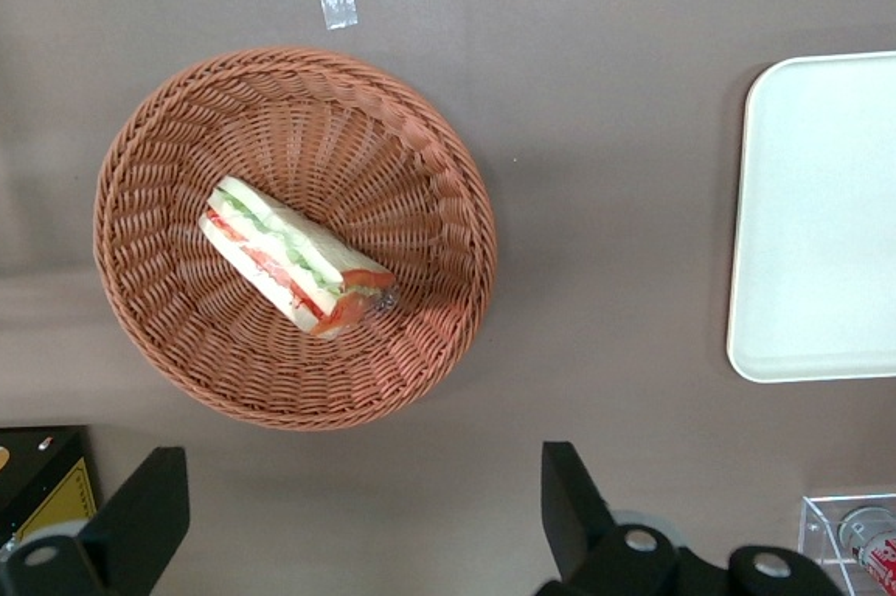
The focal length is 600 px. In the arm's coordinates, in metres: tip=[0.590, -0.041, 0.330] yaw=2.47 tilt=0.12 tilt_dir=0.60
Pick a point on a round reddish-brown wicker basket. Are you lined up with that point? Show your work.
Round reddish-brown wicker basket: pixel (170, 318)
Going straight down, the gripper lands at: (401, 183)
Offset right in the picture: about -0.189 m
Offset up in the picture: about -0.107 m
Picture right, in the arm's axes = (cos(yaw), sin(yaw)) = (cos(2.47), sin(2.47)) = (-0.783, 0.622)
Picture up, in the arm's axes = (-sin(yaw), cos(yaw)) = (-0.622, -0.783)
Move = offset right * picture right + offset up * picture up = -0.189 * (-0.783, 0.622) + (-0.107) * (-0.622, -0.783) = (0.215, -0.034) m
New position = tip + move = (0.590, -0.041) + (0.215, -0.034) = (0.805, -0.075) m
Distance to move = sqrt(0.215^2 + (-0.034)^2) = 0.218 m
Lined up (within 0.02 m)? 0.218 >= 0.02, so no
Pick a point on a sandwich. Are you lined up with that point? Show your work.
Sandwich: pixel (294, 258)
Going straight down, the gripper lands at: (401, 183)
Offset right in the picture: about -0.068 m
Offset up in the picture: about -0.031 m
Picture right, in the arm's axes = (cos(yaw), sin(yaw)) = (cos(2.47), sin(2.47)) = (-0.783, 0.622)
Picture up, in the arm's axes = (-sin(yaw), cos(yaw)) = (-0.622, -0.783)
Move = offset right * picture right + offset up * picture up = -0.068 * (-0.783, 0.622) + (-0.031) * (-0.622, -0.783) = (0.073, -0.018) m
New position = tip + move = (0.590, -0.041) + (0.073, -0.018) = (0.663, -0.059) m
Distance to move = sqrt(0.073^2 + (-0.018)^2) = 0.075 m
Lined up (within 0.02 m)? 0.075 >= 0.02, so no
